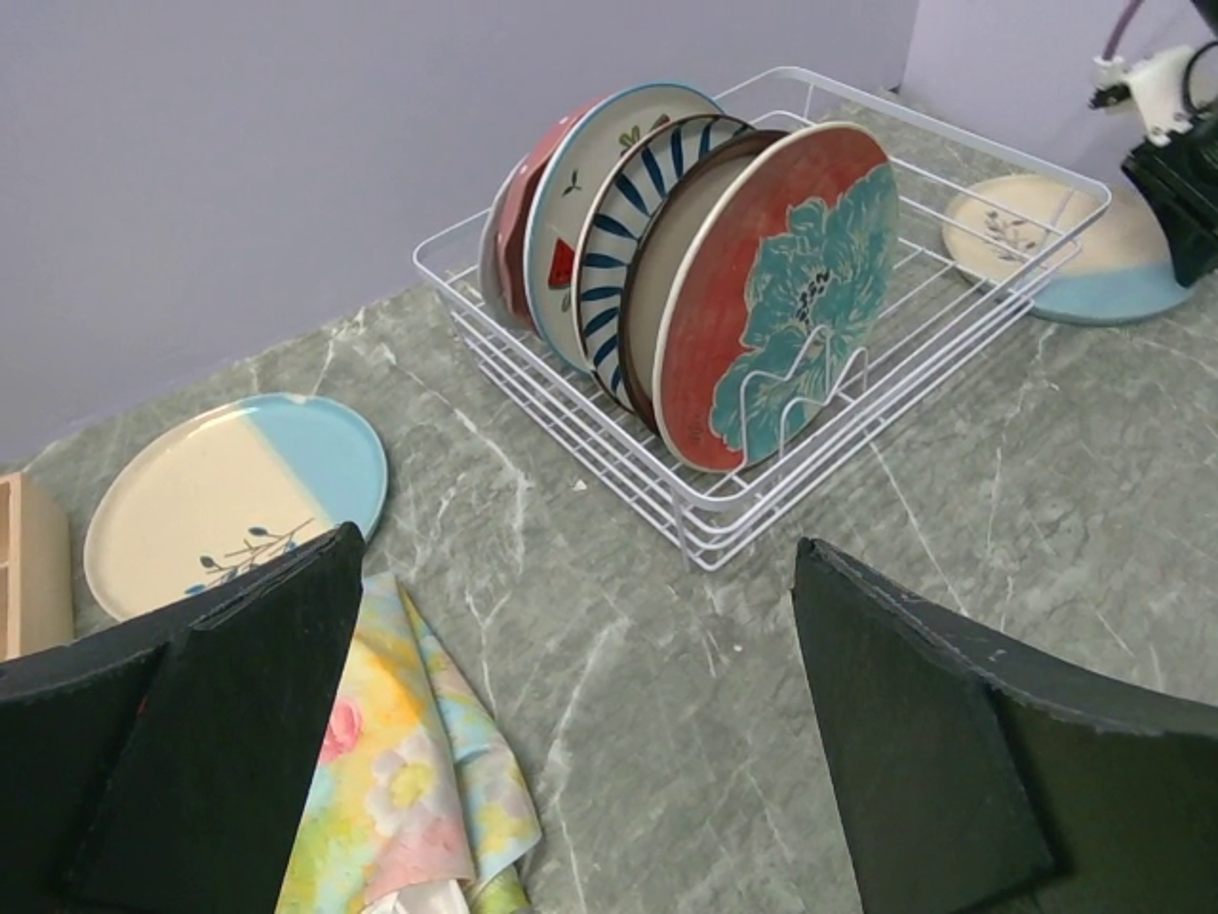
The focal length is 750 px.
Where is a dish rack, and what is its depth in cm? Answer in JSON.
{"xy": [941, 315], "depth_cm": 61.4}
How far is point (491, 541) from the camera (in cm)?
50.4
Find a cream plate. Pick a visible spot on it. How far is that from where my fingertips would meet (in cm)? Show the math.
Where the fingertips would meet: at (576, 550), depth ≈ 14.9 cm
Cream plate: at (263, 471), depth ≈ 54.8 cm
Ahead = object depth - fingertip depth = 54.8 - 14.9 = 39.9 cm
Right of the fingertips ≈ -24.7 cm
Down from the fingertips ≈ -1.1 cm
Distance = √(ahead² + right² + down²) = √(39.9² + (-24.7)² + (-1.1)²) = 46.9 cm
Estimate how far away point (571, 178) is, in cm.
47.2
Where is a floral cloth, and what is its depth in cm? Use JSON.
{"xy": [421, 800], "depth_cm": 35.7}
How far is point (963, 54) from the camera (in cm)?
80.1
